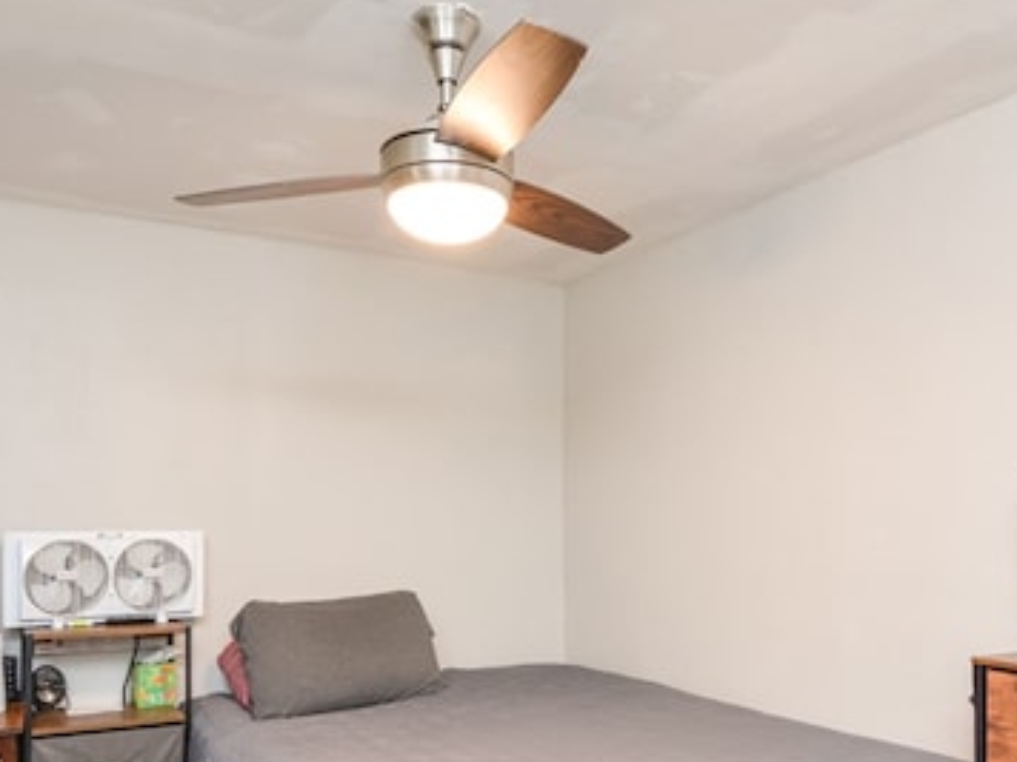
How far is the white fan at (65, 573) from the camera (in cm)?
305.5
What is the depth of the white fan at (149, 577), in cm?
317.8
